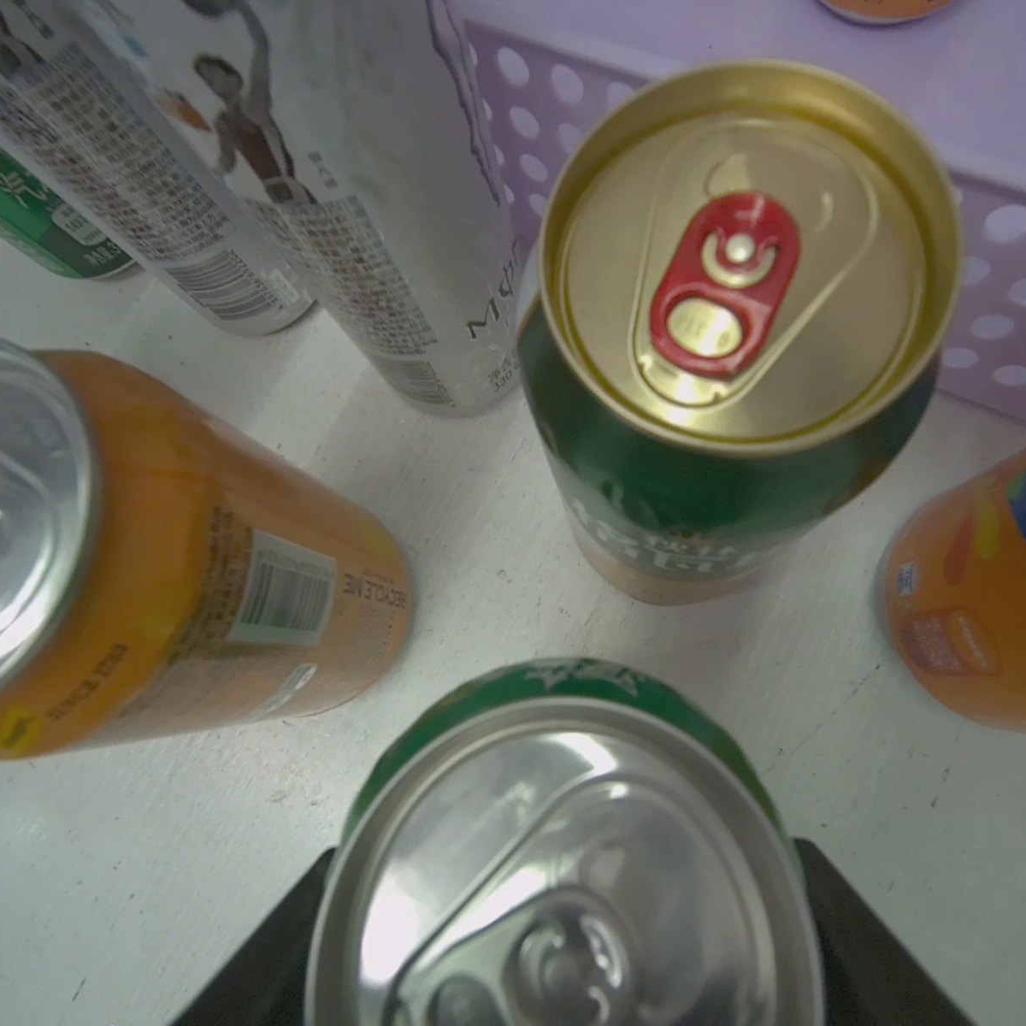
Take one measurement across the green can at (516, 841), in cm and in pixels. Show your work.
Actual span ≈ 5.3 cm
Edge pixels: (341, 841), (792, 841)
Apparent span = 792 − 341 = 451 px
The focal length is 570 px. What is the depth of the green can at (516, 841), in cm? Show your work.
Distance from the camera = focal length × actual span ÷ apparent span = 570 × 5.3 ÷ 451 = 6.7 cm
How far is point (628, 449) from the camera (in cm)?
7.9
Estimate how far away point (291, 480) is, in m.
0.124
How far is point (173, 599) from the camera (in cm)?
8.6
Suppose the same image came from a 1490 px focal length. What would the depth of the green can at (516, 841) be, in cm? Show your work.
Distance from the camera = focal length × actual span ÷ apparent span = 1490 × 5.3 ÷ 451 = 17.5 cm
